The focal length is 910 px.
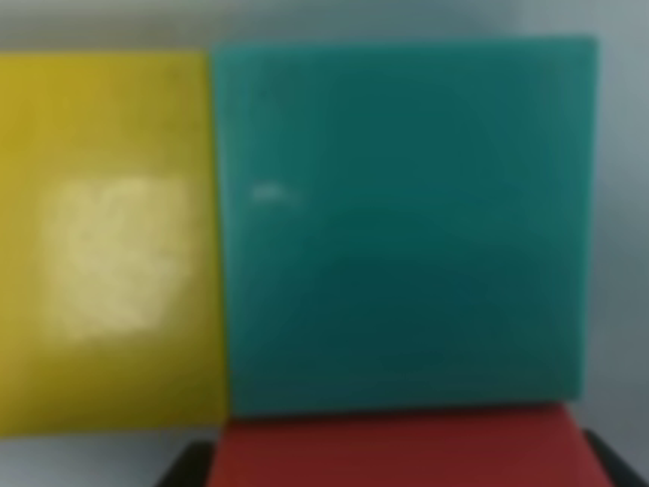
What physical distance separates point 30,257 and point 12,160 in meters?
0.011

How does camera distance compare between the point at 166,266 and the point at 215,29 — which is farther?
the point at 215,29

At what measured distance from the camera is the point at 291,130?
102 millimetres

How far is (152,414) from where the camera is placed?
4.26 inches

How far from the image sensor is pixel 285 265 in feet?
0.344

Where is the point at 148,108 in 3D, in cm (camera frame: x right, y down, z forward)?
(-1.9, -1.5, 10.2)

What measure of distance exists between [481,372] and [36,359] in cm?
5.2

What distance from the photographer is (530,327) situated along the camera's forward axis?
0.353 ft

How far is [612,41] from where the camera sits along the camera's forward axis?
0.128m

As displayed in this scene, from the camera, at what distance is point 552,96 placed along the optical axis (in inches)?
4.02

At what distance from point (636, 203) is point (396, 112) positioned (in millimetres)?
50

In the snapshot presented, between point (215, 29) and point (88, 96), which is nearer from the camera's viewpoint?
point (88, 96)

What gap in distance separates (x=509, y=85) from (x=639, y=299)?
0.051 meters

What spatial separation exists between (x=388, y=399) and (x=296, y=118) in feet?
0.115

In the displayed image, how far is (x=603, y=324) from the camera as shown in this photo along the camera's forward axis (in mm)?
137

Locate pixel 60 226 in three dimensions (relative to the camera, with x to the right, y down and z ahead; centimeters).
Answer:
(-3.0, -0.2, 10.4)

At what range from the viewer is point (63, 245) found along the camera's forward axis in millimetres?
104

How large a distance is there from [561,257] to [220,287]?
40 mm

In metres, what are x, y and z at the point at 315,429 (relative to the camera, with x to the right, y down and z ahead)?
(-0.001, 0.023, 0.112)

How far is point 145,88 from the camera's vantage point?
0.101 m
